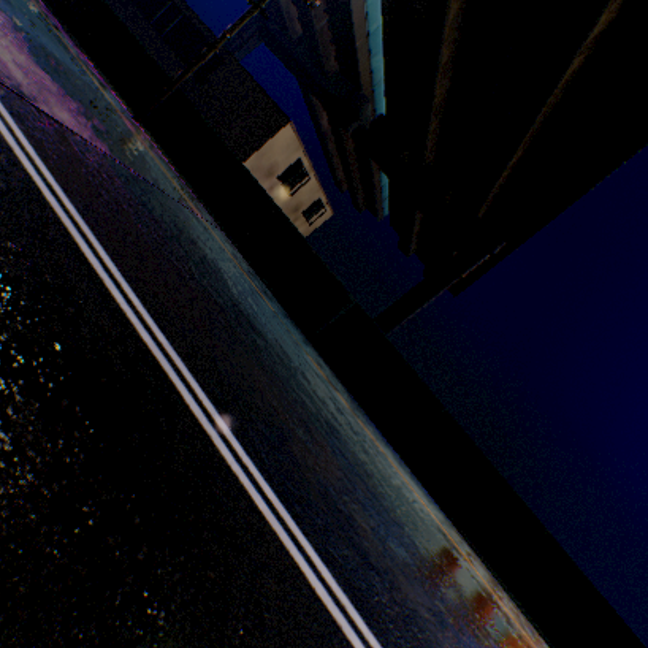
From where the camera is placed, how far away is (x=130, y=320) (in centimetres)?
353

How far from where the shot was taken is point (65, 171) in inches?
177

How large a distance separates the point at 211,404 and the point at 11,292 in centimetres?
175

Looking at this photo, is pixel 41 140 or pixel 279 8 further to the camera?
pixel 279 8

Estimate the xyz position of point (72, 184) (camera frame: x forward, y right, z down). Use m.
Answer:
(4.41, -2.38, -1.32)

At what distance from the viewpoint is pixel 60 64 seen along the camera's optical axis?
8253 mm

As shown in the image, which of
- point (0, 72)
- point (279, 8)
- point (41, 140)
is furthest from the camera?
point (279, 8)

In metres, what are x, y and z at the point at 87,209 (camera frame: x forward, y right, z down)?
(4.32, -2.17, -1.05)

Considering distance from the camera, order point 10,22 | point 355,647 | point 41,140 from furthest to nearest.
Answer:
point 10,22 > point 41,140 > point 355,647

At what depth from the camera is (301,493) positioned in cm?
427

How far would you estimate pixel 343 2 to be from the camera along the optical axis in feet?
117

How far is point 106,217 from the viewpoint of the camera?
4.65 m

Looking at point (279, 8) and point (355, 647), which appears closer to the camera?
point (355, 647)

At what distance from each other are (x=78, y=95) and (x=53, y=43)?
2663mm

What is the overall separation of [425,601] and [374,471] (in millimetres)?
2341

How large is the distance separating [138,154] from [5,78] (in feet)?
13.0

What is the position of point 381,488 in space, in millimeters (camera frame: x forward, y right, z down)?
(7100, 691, 2166)

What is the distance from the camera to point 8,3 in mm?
7886

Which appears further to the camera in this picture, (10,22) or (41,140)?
(10,22)

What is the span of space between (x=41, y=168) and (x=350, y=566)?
4136mm

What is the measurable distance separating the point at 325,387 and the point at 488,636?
3.95 meters

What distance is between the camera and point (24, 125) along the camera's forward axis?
4342 millimetres

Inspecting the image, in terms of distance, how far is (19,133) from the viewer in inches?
161
